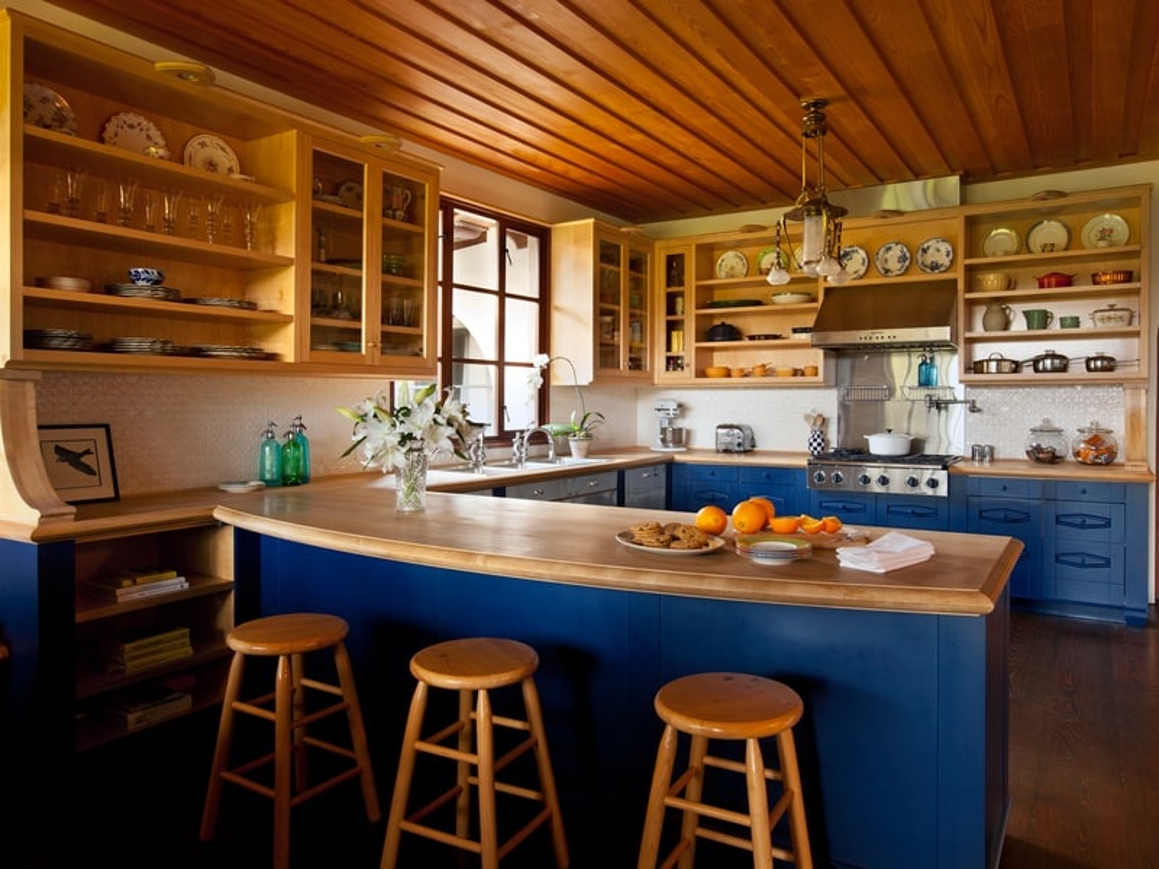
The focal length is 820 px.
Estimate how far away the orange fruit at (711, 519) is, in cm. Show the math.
Opposite edges: (694, 520), (728, 520)
Actual size ≈ 10.4 cm
Size in pixels = 728 − 694 = 34 px
Depth = focal length × actual size ÷ size in pixels = 820 × 10.4 ÷ 34 = 250.8 cm
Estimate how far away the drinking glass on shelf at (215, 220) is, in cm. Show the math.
Opposite edges: (215, 197), (213, 243)
Actual size ≈ 20.3 cm
Size in pixels = √((215 − 213)² + (243 − 197)²) = 46 px
Depth = focal length × actual size ÷ size in pixels = 820 × 20.3 ÷ 46 = 361.9 cm
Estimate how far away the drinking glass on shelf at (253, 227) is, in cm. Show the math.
Opposite edges: (252, 204), (251, 250)
Actual size ≈ 21.0 cm
Size in pixels = √((252 − 251)² + (250 − 204)²) = 46 px
Depth = focal length × actual size ÷ size in pixels = 820 × 21.0 ÷ 46 = 374.3 cm
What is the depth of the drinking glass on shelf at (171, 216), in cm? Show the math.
Opposite edges: (171, 191), (169, 235)
Actual size ≈ 18.3 cm
Size in pixels = √((171 − 169)² + (235 − 191)²) = 44 px
Depth = focal length × actual size ÷ size in pixels = 820 × 18.3 ÷ 44 = 341.0 cm
